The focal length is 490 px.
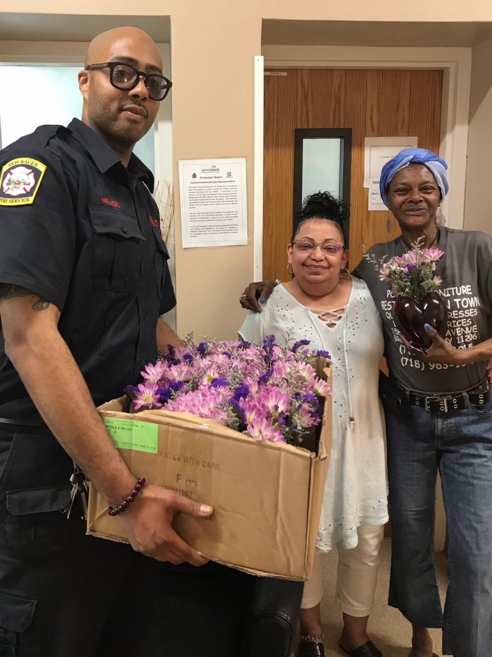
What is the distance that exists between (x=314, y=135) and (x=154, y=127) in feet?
2.36

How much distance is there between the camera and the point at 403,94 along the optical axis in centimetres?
223

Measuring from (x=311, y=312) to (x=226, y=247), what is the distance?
1.62 feet

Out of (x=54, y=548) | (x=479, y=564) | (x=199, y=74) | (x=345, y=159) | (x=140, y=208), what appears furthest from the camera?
(x=345, y=159)

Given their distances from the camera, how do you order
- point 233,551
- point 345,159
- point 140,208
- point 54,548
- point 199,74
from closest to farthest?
point 233,551, point 54,548, point 140,208, point 199,74, point 345,159

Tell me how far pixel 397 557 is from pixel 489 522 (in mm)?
335

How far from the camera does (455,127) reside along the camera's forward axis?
2203 millimetres

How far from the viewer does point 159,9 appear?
5.64ft

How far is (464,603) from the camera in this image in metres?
1.47

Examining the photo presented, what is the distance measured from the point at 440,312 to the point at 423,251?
0.22m

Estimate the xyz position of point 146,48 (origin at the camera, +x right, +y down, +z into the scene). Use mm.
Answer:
(-228, -639, 1110)

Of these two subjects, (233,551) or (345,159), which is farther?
(345,159)

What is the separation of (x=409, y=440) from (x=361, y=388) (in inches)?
9.3

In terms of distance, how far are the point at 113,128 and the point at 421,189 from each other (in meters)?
0.92

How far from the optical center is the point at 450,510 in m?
1.53

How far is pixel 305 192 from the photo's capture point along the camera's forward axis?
2275mm

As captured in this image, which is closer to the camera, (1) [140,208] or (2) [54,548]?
(2) [54,548]

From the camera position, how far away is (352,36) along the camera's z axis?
78.3 inches

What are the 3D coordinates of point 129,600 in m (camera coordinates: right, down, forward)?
(-0.31, 0.71, 1.28)

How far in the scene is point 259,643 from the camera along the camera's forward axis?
3.65 feet

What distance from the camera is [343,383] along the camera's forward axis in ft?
4.98

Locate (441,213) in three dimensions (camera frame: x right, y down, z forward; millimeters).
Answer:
(847, -495, 2102)

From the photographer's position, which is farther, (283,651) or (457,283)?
(457,283)
